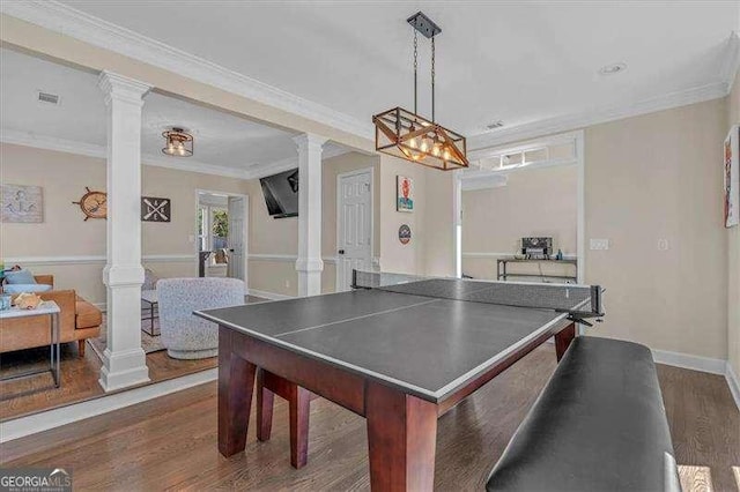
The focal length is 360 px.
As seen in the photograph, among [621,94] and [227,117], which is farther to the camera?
[227,117]

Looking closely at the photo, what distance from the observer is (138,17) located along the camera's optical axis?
2373mm

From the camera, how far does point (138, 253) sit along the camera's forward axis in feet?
8.96

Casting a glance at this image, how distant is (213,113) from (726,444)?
5042mm

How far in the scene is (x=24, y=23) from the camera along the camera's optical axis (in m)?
2.22

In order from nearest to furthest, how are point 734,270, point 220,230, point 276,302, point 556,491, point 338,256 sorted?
point 556,491, point 276,302, point 734,270, point 338,256, point 220,230

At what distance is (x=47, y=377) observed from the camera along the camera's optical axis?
2814mm

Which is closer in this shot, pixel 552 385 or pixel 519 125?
pixel 552 385

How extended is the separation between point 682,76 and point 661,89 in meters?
0.24

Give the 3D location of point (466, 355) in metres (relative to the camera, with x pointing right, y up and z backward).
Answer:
(0.32, -0.36, -1.19)

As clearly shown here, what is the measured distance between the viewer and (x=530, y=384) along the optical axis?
2.96 m

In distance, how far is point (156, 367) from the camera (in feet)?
9.91

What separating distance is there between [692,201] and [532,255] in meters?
2.65

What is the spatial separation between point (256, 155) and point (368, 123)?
8.12 feet

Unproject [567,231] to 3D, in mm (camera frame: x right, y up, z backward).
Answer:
(3340, 245, -6039)

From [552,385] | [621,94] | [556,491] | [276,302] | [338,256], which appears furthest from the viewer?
[338,256]

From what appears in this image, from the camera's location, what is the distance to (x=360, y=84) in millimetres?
3301

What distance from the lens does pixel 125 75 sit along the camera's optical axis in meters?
2.60

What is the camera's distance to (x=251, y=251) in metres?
7.39

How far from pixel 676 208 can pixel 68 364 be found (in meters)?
5.75

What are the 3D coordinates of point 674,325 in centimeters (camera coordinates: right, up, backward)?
(291, -76, -341)

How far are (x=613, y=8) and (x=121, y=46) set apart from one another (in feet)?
10.9

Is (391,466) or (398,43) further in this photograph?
(398,43)
